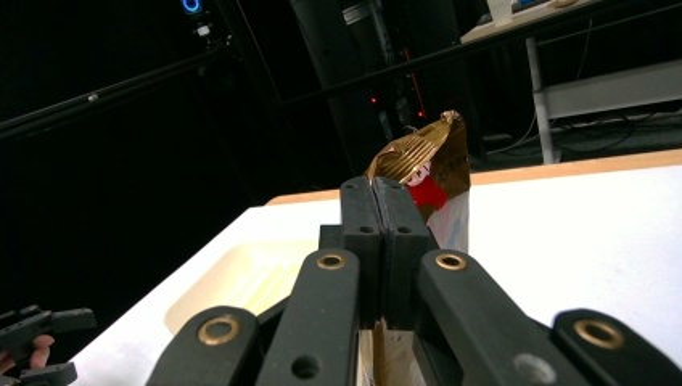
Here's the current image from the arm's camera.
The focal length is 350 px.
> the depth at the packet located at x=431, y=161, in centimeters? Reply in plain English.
The z-distance from the camera to the packet located at x=431, y=161 is 14.2 centimeters.
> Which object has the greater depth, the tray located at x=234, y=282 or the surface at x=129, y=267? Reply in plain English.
Of the tray located at x=234, y=282 and the surface at x=129, y=267, the one farther from the camera is the surface at x=129, y=267.
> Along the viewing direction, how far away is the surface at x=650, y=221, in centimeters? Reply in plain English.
From where the picture was taken, the surface at x=650, y=221 is about 32.8 centimeters away.
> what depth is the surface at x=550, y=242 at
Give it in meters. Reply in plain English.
From the lens, the surface at x=550, y=242 is about 0.354 meters away.
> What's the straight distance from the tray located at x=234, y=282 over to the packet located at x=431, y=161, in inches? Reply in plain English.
The distance separating the tray located at x=234, y=282 and the packet located at x=431, y=161 is roughly 13.3 inches.
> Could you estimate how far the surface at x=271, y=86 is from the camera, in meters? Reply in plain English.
Seen from the camera, the surface at x=271, y=86 lies at a depth of 1.587 meters.
